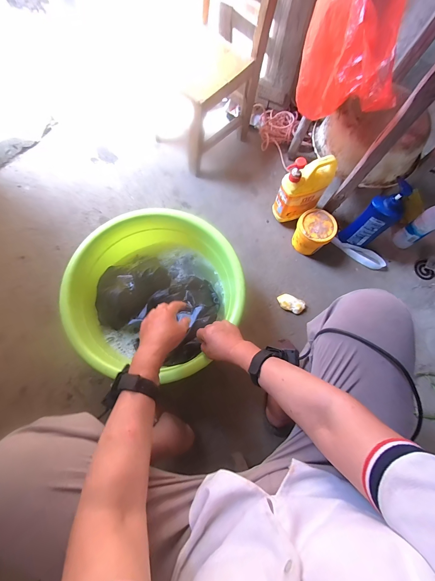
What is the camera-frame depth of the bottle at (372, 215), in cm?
74.1
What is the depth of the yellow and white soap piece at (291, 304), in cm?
78.5
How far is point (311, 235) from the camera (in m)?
0.759
